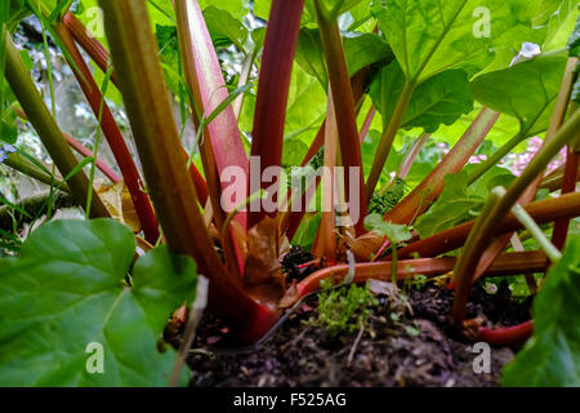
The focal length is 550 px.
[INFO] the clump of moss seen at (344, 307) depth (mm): 393
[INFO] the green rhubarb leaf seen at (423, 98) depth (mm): 592
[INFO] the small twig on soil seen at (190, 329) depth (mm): 320
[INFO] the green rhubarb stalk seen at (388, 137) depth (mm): 570
